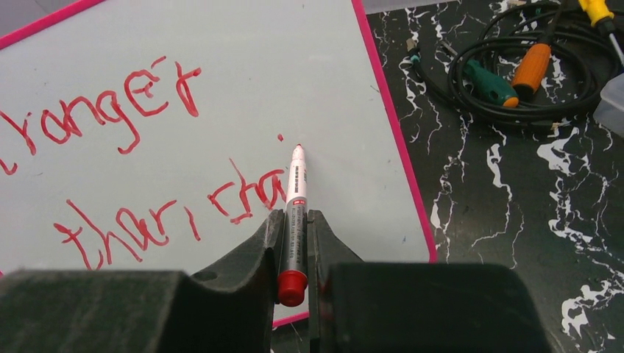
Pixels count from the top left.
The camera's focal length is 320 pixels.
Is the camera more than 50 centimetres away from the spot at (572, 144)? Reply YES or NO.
NO
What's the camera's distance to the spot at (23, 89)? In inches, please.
Depth: 9 inches.
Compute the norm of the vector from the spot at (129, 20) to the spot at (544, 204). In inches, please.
~14 inches
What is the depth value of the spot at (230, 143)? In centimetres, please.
The spot at (230, 143) sits about 23 centimetres away.
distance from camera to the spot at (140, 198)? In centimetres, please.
About 25 centimetres from the camera.
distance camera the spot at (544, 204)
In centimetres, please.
The camera is 29 centimetres from the spot at (544, 204).
